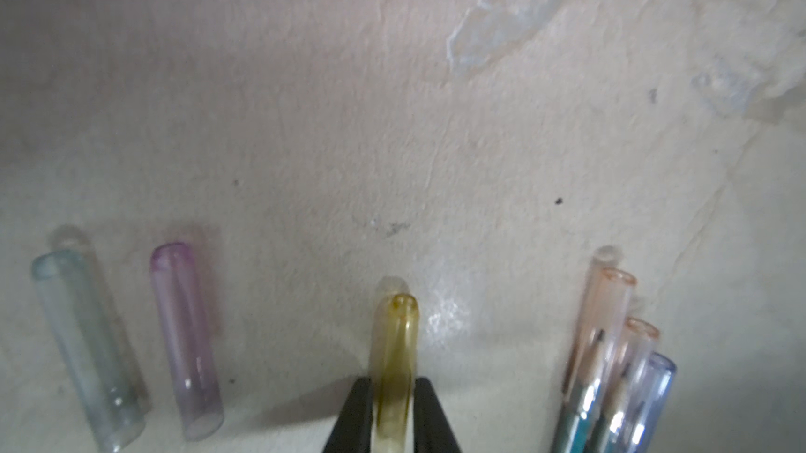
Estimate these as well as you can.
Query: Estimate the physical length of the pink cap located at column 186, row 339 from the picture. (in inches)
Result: close to 2.1 in
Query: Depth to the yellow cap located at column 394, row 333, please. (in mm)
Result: The yellow cap located at column 394, row 333 sits about 89 mm away.
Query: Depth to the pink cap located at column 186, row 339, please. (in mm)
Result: The camera is 79 mm from the pink cap located at column 186, row 339.
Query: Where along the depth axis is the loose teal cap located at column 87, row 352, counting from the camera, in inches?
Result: Around 3.1 in.
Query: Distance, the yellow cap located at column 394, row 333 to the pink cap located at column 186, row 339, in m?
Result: Around 0.053 m, point to point.
